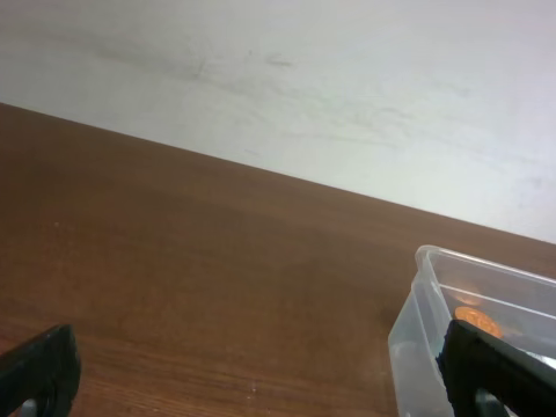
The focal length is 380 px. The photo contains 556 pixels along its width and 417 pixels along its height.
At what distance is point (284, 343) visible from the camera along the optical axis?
0.321m

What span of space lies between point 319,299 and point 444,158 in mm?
361

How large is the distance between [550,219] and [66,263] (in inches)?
28.49

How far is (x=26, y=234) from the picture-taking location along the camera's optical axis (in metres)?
0.354

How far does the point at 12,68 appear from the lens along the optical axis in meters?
0.585

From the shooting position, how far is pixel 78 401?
0.767 ft

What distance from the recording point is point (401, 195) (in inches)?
25.32

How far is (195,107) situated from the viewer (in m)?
0.596

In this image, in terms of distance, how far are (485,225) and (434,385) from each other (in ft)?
1.626

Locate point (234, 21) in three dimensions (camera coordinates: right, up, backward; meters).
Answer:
(-0.063, 0.268, -0.535)

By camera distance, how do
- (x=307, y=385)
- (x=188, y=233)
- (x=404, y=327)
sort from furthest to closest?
(x=188, y=233) → (x=404, y=327) → (x=307, y=385)

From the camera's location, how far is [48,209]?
0.397 metres

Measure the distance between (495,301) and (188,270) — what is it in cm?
27.5

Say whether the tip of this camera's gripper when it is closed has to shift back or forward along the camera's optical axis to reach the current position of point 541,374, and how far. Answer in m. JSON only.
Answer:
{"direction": "back", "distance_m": 0.028}

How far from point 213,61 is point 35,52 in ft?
0.934

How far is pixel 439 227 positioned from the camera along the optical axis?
1.982ft

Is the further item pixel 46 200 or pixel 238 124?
pixel 238 124

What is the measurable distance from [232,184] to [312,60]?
216 mm

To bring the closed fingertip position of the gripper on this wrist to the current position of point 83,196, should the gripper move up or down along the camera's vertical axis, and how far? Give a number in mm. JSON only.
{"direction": "up", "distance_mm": 48}

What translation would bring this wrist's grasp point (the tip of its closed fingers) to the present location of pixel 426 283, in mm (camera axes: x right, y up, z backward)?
(114, -21, -185)

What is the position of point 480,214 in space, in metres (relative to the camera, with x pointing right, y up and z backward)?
(0.343, -0.011, -0.649)

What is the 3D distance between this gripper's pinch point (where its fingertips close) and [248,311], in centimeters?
25.6

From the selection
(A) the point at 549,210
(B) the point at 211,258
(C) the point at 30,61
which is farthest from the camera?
(A) the point at 549,210

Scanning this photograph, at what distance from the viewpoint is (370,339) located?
0.350 metres

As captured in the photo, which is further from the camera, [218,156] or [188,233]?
[218,156]

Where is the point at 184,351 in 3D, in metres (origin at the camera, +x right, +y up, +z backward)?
(-0.073, -0.111, -0.288)
